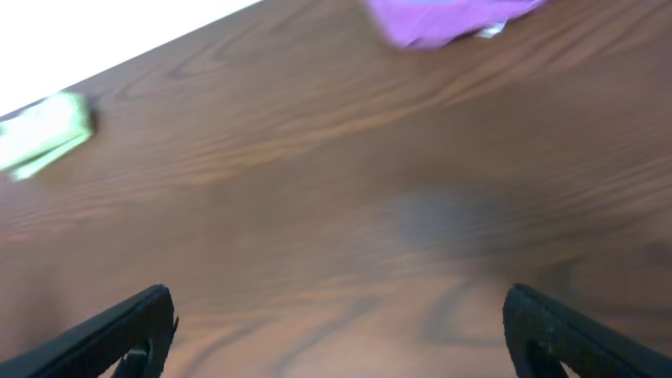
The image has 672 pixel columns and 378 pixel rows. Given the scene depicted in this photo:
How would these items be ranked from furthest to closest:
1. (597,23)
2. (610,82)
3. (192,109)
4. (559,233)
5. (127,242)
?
(192,109) > (127,242) > (597,23) > (610,82) > (559,233)

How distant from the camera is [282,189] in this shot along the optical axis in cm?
38.2

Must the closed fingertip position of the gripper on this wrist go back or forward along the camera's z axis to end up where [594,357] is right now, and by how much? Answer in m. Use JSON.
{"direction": "back", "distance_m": 0.033}

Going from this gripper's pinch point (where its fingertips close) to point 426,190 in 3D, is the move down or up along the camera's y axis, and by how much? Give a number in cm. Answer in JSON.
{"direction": "up", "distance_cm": 3.2}

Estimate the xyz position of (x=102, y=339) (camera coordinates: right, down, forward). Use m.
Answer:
(-0.049, 0.033, 0.072)

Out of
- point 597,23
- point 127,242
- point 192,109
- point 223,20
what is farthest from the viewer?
point 223,20

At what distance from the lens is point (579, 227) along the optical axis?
26.7cm

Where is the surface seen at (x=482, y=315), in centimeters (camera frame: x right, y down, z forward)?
(11.6, 9.9, 26.2)

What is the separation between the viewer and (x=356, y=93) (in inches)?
16.14

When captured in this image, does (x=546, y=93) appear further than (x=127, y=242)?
No

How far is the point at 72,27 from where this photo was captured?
2.030 feet

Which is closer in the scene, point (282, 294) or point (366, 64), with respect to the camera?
point (282, 294)

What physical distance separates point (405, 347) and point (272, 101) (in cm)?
33.4

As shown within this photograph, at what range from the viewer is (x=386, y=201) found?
13.09 inches

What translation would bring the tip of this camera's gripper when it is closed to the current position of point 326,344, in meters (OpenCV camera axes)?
(-0.006, 0.100, 0.196)

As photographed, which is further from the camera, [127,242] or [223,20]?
[223,20]

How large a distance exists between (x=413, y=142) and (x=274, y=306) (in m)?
0.213

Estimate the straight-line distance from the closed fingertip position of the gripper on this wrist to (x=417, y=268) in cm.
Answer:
21.5

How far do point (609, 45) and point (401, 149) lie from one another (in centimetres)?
22.2

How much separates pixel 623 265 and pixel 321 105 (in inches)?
12.85

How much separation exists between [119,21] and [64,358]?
73.0 centimetres

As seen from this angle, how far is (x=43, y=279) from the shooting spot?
44.6cm

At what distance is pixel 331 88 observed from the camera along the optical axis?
1.405ft

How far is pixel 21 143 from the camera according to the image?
553 millimetres

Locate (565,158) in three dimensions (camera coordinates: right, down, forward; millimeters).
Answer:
(202, -26, 294)

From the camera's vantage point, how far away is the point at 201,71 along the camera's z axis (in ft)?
1.789

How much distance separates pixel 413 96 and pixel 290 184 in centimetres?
16.9
